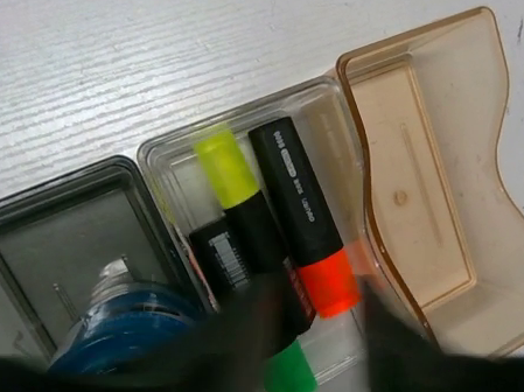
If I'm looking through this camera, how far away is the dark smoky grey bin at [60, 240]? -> Roughly 8.1in.
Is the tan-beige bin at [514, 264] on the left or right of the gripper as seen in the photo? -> Right.
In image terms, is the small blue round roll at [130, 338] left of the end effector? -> Yes.
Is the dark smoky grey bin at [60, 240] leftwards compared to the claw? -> Yes.
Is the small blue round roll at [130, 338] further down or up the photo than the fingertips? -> Down.
